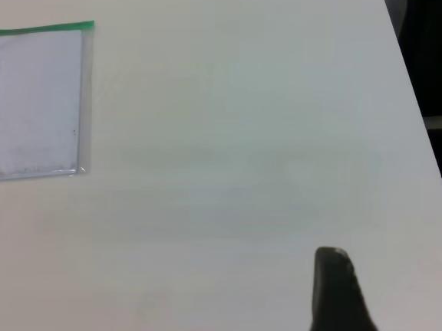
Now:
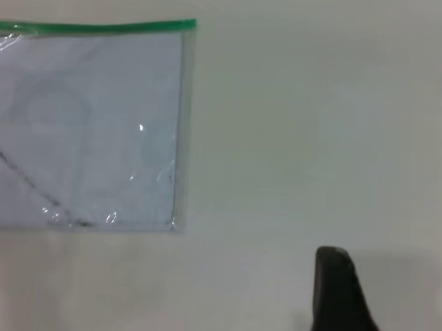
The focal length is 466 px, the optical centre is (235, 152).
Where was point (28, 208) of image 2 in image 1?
out of view
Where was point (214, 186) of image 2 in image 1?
[115, 135]
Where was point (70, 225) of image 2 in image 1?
out of view
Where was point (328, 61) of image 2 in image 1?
[204, 45]
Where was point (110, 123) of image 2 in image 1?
[15, 96]
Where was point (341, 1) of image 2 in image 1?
[210, 9]
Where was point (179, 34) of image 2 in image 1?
[79, 32]
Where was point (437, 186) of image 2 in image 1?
[297, 120]
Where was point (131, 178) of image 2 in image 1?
[36, 136]
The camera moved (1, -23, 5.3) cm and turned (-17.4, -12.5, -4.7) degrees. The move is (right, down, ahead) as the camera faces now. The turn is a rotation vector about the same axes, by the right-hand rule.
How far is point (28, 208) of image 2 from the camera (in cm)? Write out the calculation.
Same point in image 1: out of view, so can't triangulate
Estimated depth ≈ 50.4 cm
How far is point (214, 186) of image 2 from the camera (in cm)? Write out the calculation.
Same point in image 1: (115, 135)
Lens distortion: small
Without the rotation = (115, 135) rotated by (17.4, 12.5, 4.7) degrees = (224, -16)
Parallax in y = -16 - 186 = -202 px
Pixels from centre = -16 - 152 = -168 px
Depth = (focal length · move down - pixels from centre · move ahead) / parallax = (466 · (-23) - (-168) · 5.3) / (-202) = (-10718 - (-890.4)) / (-202) = -9827.6 / (-202) = 48.7 cm
